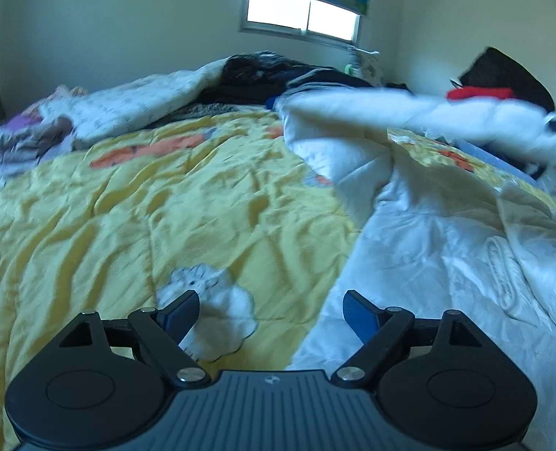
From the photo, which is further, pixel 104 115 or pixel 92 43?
pixel 92 43

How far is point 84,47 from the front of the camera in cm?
111.0

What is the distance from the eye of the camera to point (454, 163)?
475mm

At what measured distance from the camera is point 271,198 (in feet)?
0.88

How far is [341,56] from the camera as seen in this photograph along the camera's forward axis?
2024 mm

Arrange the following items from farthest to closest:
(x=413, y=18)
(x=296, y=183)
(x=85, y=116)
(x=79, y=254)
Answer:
(x=413, y=18) > (x=85, y=116) > (x=296, y=183) > (x=79, y=254)

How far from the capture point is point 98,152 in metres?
0.37

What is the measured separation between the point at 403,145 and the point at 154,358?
540 millimetres

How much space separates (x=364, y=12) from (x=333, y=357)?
276.2 centimetres

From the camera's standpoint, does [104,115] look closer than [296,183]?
No

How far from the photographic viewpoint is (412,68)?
84.12 inches

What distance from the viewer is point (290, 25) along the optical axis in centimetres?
172.6

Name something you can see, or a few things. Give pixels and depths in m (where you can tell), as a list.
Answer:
- white garment (420,224)
- white blanket (136,100): 0.612 m
- yellow quilt (165,206): 0.236 m
- window (300,16)

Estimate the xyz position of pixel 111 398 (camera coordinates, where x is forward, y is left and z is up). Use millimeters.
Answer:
(43, 37, -39)

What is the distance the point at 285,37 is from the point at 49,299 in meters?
2.22

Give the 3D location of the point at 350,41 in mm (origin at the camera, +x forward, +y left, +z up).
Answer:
(1998, -672, 1675)

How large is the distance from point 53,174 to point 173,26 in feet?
5.50

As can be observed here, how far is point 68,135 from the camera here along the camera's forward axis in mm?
452
